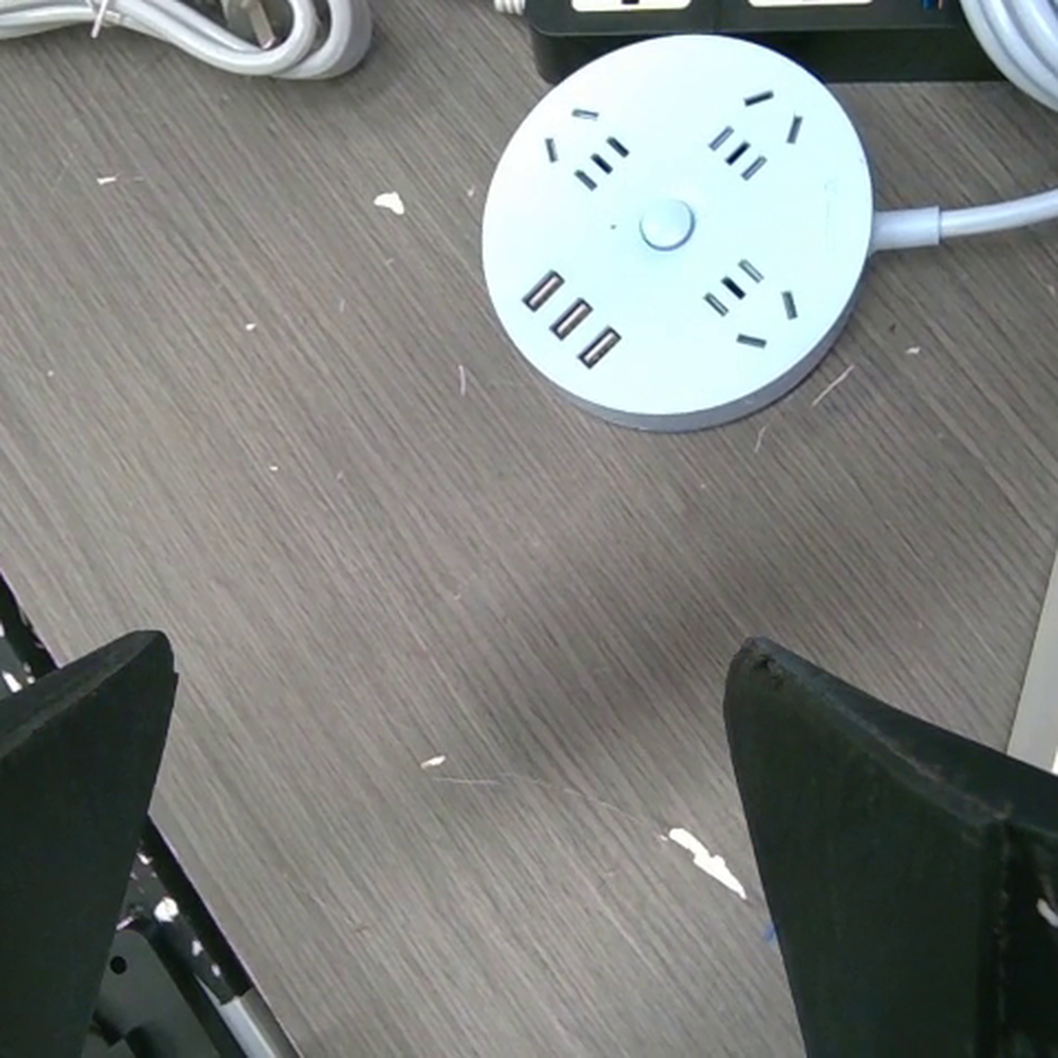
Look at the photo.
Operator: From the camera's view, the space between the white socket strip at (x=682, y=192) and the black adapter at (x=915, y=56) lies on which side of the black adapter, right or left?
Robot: Left
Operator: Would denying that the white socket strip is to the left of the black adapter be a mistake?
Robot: Yes
